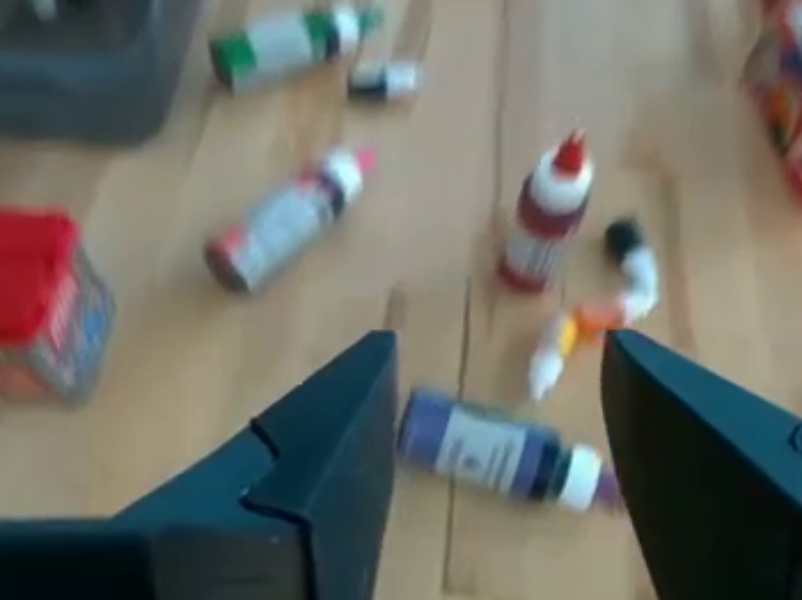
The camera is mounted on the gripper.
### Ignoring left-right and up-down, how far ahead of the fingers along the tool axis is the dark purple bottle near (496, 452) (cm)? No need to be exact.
About 19 centimeters.

